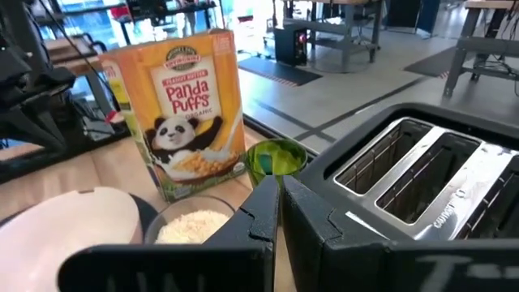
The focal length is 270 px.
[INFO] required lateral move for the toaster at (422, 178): right
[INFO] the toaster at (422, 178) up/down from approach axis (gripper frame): 2.6 inches down
